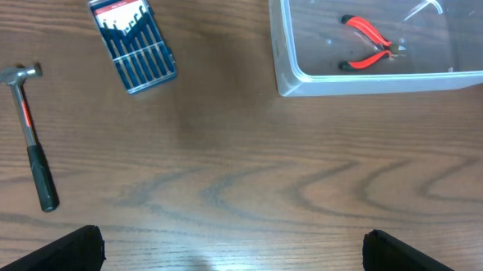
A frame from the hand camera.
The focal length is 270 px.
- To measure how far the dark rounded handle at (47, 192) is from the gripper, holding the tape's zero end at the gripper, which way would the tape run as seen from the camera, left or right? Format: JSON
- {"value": "left"}
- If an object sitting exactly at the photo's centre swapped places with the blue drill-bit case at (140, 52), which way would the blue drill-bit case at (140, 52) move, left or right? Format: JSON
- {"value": "right"}
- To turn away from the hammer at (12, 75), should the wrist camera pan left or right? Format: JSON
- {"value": "right"}
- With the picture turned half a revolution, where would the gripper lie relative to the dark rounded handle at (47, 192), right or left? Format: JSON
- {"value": "left"}
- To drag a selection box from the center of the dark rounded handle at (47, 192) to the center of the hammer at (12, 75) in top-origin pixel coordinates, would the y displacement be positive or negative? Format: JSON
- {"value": "negative"}
